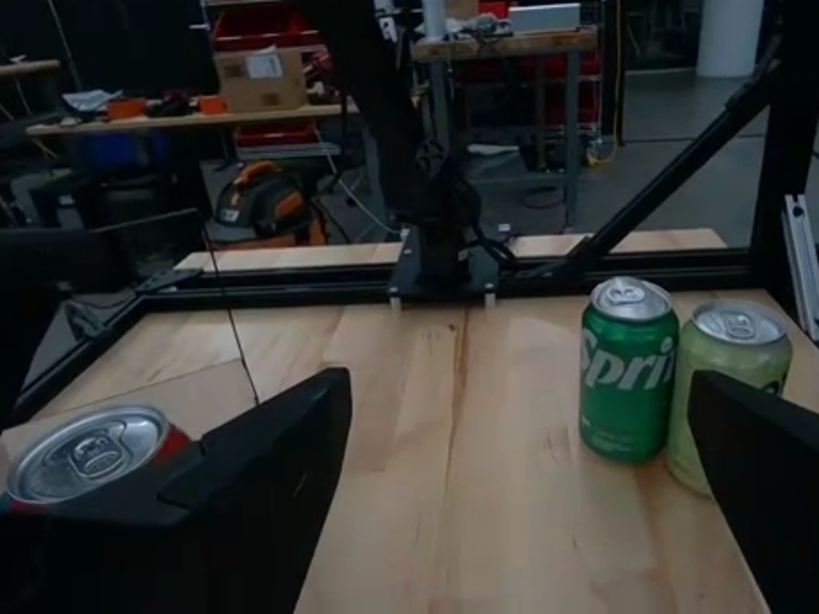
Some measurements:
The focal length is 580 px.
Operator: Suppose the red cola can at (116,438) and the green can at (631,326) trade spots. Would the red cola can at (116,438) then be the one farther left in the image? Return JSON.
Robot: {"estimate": "no"}
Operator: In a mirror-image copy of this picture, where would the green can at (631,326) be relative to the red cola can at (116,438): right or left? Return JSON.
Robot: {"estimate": "left"}
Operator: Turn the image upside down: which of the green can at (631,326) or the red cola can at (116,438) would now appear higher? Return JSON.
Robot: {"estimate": "the red cola can"}
